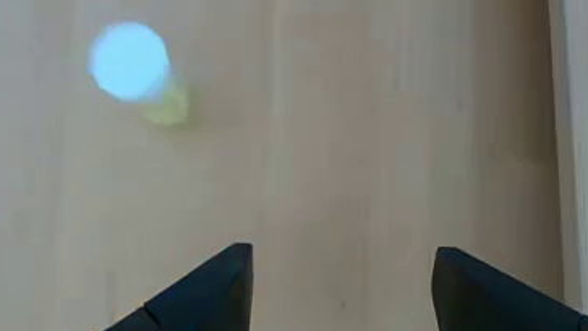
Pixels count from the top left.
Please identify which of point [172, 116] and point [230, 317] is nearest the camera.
Point [230, 317]
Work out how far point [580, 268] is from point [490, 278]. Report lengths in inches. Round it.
5 inches
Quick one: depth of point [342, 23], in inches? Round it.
10 inches
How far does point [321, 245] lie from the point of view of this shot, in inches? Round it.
9 inches
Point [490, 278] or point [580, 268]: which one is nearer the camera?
Point [490, 278]
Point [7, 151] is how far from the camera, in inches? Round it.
9 inches
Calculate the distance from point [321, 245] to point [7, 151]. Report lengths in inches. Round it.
6 inches
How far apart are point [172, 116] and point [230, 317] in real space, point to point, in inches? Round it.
6 inches
